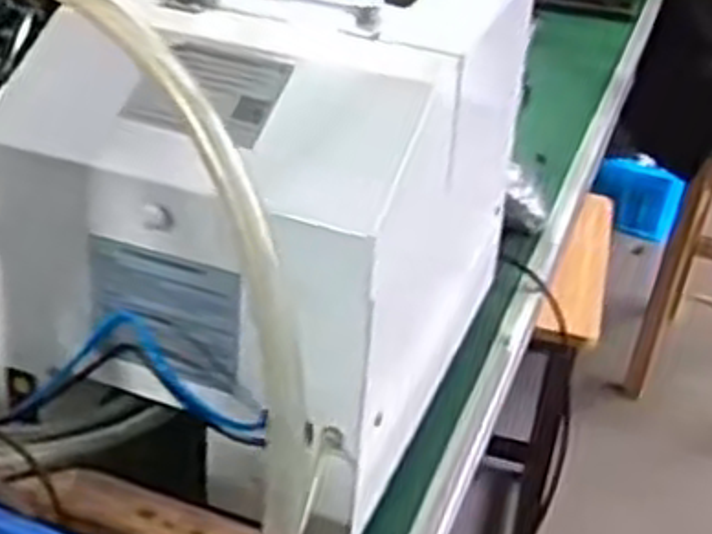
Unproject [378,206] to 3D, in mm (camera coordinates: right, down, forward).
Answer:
(11, -30, 562)

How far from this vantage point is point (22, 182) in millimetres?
607

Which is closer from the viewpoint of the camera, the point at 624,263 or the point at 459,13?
the point at 459,13

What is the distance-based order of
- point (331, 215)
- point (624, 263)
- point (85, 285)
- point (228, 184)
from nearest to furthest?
point (228, 184) → point (331, 215) → point (85, 285) → point (624, 263)

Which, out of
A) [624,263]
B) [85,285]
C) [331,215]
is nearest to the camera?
[331,215]

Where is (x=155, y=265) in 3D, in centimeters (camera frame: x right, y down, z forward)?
(-10.6, -0.2, 61.5)

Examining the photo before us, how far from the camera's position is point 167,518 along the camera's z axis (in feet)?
1.927

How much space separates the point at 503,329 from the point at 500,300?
3.6 cm

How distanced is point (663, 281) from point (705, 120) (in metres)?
0.277

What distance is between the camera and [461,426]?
0.783 metres

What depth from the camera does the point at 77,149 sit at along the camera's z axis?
583 millimetres

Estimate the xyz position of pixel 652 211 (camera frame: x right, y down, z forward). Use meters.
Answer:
(0.591, -0.112, 2.320)

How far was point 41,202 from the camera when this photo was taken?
60.9 cm

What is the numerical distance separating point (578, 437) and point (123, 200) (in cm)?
146.1

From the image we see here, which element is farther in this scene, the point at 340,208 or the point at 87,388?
the point at 87,388

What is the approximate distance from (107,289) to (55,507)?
0.116 m

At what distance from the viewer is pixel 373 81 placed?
600 millimetres

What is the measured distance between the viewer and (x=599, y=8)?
1550 millimetres

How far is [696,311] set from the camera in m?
2.001

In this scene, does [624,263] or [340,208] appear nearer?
[340,208]

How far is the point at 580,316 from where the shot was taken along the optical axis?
1.334 metres

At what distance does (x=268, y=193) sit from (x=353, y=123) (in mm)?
58
